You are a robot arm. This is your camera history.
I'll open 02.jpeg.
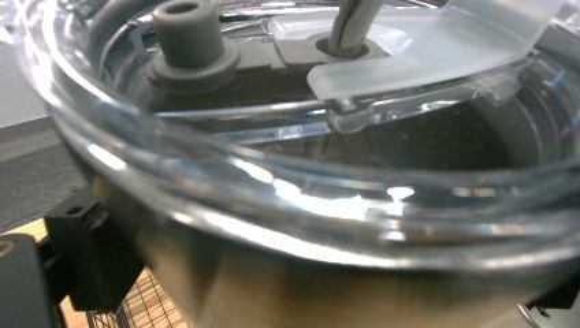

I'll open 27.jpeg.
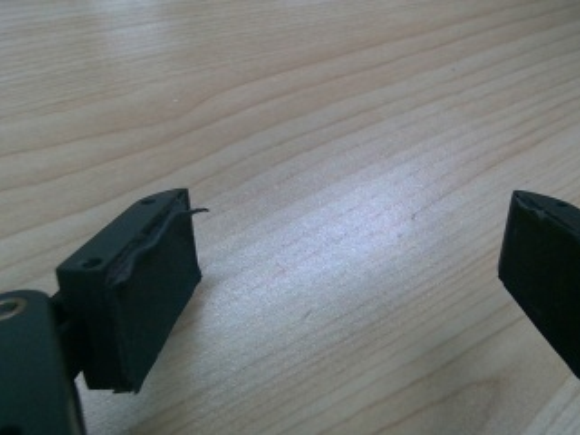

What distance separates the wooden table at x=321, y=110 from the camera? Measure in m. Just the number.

0.15

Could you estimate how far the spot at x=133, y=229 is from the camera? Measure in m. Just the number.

0.08

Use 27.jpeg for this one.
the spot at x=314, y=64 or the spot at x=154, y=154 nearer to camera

spot at x=154, y=154

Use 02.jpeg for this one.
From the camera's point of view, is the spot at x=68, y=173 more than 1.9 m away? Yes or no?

no

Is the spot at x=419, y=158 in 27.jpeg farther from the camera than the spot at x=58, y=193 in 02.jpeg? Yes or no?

no

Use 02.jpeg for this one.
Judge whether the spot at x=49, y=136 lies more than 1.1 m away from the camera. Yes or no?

yes

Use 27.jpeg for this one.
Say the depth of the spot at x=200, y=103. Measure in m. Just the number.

0.14

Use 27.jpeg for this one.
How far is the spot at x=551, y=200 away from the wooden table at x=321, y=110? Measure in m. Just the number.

0.09

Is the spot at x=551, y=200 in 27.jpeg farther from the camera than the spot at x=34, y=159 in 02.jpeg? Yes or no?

no

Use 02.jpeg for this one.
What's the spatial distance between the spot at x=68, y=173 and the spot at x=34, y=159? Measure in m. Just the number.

0.20

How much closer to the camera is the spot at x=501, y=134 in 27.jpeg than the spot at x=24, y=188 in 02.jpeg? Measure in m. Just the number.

1.01

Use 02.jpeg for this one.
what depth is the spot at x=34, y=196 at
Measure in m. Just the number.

1.14

